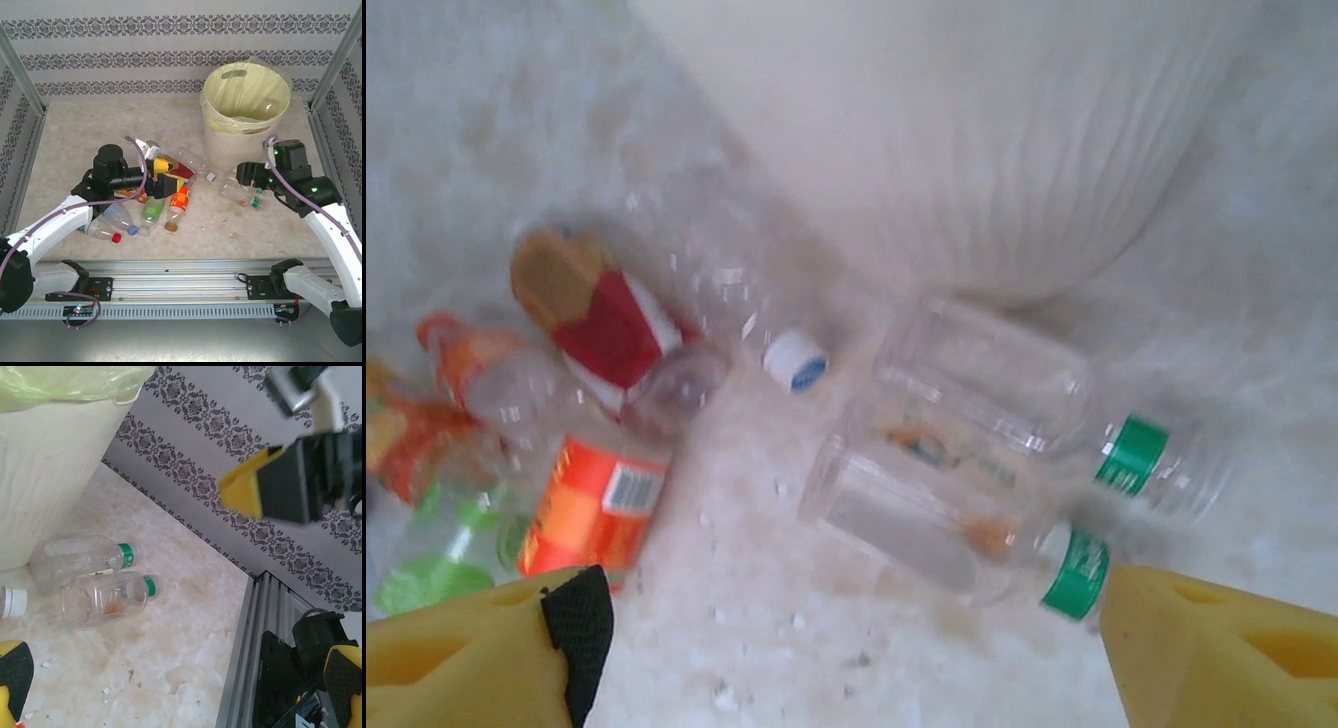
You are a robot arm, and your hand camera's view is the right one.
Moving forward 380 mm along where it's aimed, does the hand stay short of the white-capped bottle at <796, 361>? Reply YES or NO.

NO

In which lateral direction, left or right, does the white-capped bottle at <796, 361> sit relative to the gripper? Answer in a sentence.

To reach the white-capped bottle at <796, 361>, the hand has to go left.

